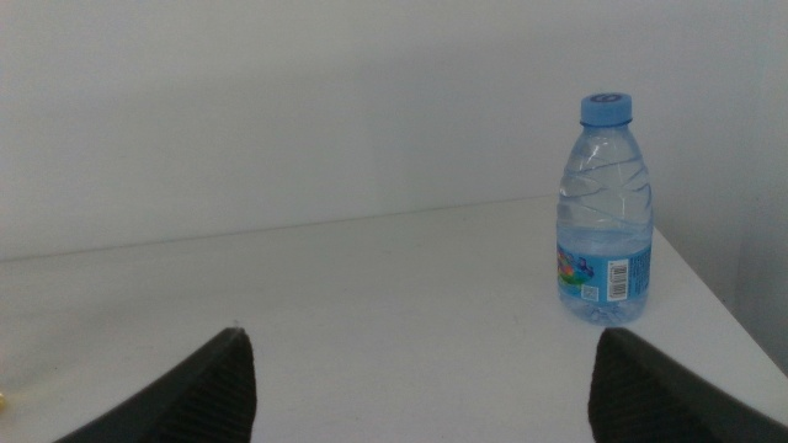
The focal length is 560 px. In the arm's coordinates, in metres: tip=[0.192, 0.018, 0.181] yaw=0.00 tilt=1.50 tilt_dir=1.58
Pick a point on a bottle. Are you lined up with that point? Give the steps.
Bottle: pixel (606, 219)
Spot straight below the gripper: below the picture
Offset right in the picture: about 0.127 m
Offset up in the picture: about 0.251 m
Picture right, in the arm's axes = (cos(yaw), sin(yaw)) = (cos(0.00), sin(0.00)) = (1.000, 0.000)
Picture up, in the arm's axes = (-sin(yaw), cos(yaw)) = (0.000, 1.000)
Move = offset right * picture right + offset up * picture up = 0.127 * (1.000, 0.000) + 0.251 * (0.000, 1.000) = (0.127, 0.251) m
Goal = tip + move = (0.192, 0.018) + (0.127, 0.251) = (0.319, 0.269) m
Length of the move = sqrt(0.127^2 + 0.251^2) = 0.281 m
Lined up (within 0.02 m)? 0.281 >= 0.02, so no
